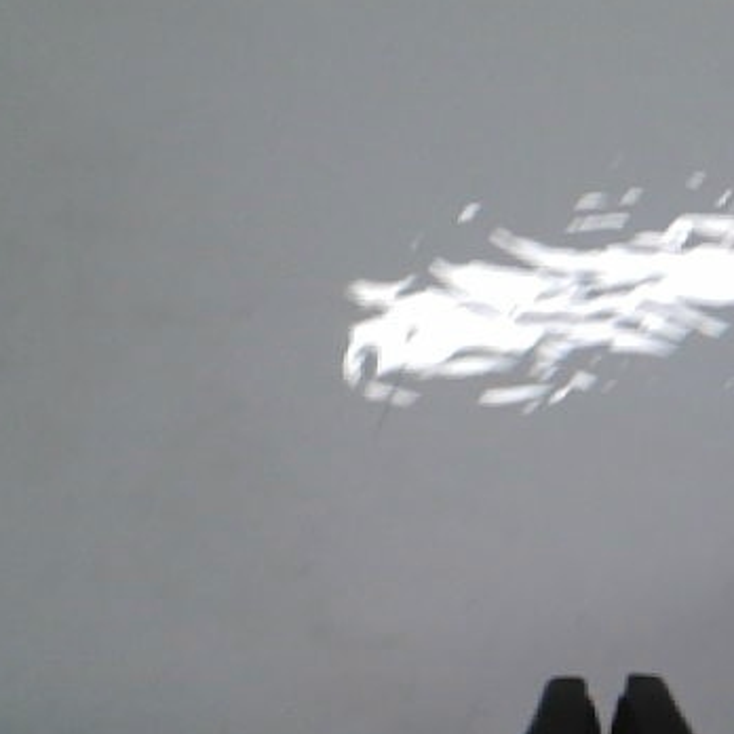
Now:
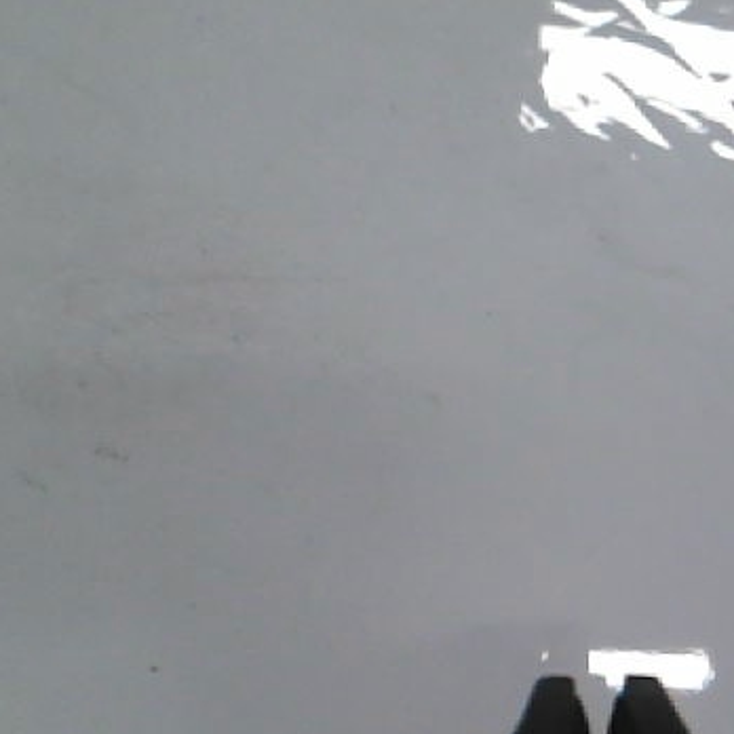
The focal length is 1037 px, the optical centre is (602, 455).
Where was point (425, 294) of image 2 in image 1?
out of view
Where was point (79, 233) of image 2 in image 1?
out of view
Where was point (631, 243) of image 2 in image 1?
[342, 636]
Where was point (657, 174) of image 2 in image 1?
[352, 568]
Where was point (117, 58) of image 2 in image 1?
out of view
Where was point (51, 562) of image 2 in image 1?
out of view
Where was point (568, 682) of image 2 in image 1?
on the gripper
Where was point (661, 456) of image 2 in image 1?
out of view
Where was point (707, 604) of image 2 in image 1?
out of view
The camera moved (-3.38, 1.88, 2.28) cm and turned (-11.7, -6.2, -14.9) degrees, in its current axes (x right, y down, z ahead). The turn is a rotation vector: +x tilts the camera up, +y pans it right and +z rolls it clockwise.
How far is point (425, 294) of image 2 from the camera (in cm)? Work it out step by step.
In image 1: out of view, so can't triangulate
Depth ≈ 17.2 cm
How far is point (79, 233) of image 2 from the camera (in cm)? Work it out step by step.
In image 1: out of view, so can't triangulate
Depth ≈ 16.9 cm
